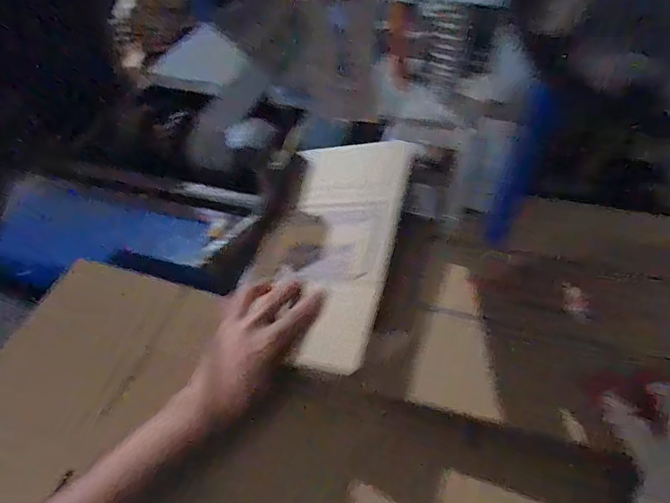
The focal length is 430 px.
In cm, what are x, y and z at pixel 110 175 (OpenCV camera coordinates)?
(-32.8, -11.1, 63.0)

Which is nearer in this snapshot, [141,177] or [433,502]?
[433,502]

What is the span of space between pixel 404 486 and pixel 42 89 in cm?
64.2

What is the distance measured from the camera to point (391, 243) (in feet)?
1.411

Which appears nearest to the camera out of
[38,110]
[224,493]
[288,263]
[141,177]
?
[224,493]

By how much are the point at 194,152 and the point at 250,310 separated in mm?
442

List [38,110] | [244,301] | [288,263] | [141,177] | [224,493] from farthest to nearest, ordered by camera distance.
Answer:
1. [141,177]
2. [38,110]
3. [288,263]
4. [244,301]
5. [224,493]

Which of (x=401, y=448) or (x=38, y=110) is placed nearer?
(x=401, y=448)

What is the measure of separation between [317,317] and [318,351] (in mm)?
35

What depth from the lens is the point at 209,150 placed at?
2.450 ft

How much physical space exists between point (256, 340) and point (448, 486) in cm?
20.2

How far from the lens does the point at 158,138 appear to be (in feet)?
2.265

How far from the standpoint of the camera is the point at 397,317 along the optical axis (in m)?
0.416

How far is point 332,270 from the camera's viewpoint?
43.4 cm

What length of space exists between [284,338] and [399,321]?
0.366ft

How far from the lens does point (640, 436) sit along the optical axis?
0.320m

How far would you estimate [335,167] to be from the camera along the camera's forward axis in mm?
507

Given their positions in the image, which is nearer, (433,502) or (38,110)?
(433,502)

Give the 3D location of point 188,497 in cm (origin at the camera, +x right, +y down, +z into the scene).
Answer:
(-11.2, 18.8, 33.2)

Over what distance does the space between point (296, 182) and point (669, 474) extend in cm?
42.4

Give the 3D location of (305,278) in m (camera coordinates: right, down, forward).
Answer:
(-0.030, 0.027, 0.434)

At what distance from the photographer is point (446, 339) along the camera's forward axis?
15.95 inches

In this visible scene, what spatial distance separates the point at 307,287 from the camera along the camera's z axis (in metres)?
0.422
